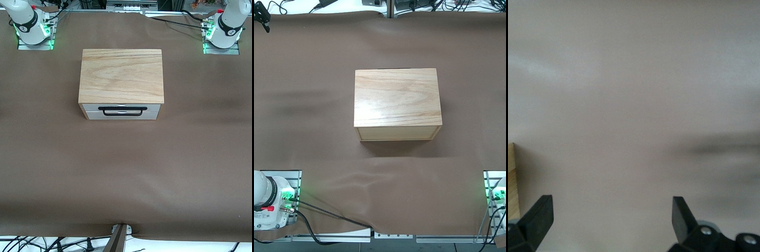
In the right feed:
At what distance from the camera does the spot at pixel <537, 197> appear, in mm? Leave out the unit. 573
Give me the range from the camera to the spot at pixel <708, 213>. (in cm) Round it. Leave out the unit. 58
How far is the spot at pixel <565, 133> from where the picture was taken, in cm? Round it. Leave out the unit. 55
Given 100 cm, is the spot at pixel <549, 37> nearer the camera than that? Yes
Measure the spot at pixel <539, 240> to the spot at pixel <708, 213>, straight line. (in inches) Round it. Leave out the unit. 22
